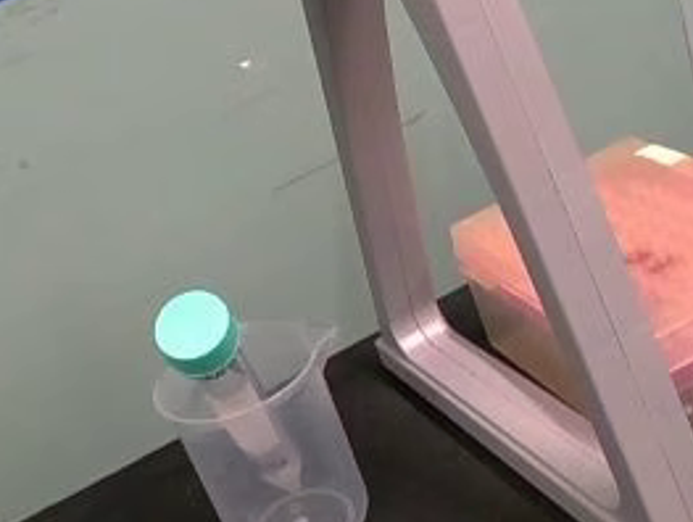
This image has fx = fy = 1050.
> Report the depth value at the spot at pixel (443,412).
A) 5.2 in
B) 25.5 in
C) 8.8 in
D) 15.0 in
D
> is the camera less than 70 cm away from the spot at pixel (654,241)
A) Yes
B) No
A
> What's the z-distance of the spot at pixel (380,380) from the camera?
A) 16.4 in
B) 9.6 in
A
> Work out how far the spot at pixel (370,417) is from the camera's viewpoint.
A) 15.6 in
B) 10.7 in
A
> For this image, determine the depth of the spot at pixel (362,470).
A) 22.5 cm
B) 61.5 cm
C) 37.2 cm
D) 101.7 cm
C
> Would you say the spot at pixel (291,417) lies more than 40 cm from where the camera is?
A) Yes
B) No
B
